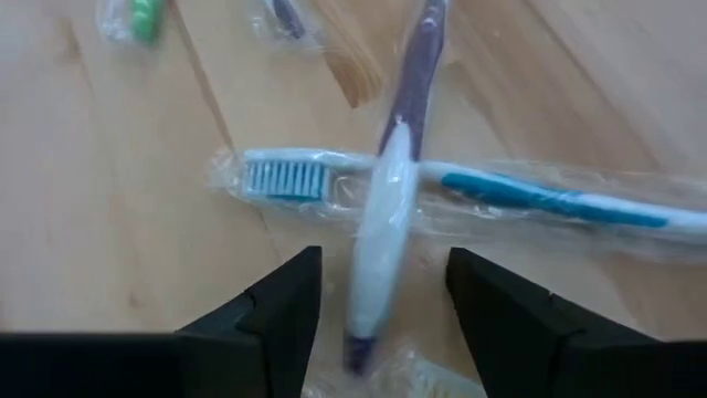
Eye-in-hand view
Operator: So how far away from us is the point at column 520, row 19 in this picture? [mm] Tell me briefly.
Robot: Estimated at 128 mm.
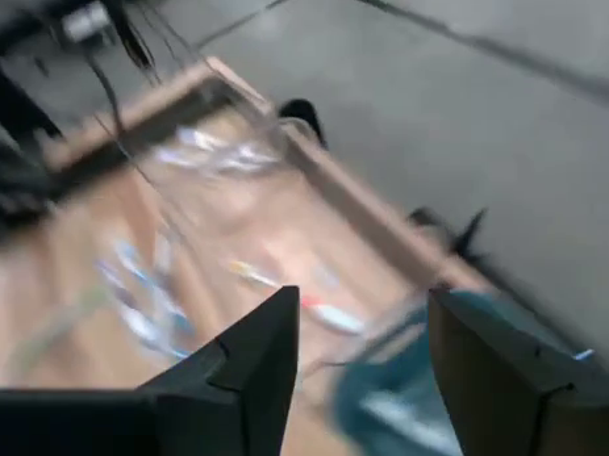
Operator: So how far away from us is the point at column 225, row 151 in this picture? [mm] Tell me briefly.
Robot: Estimated at 616 mm.
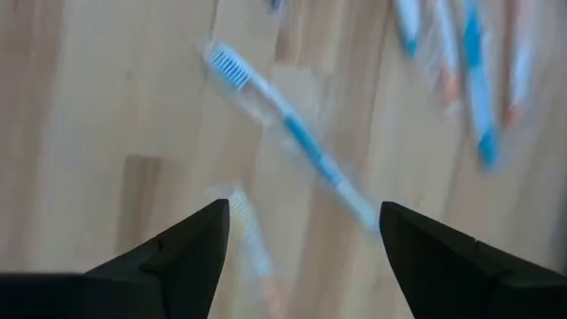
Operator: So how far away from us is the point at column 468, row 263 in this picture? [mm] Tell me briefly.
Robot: Estimated at 65 mm.
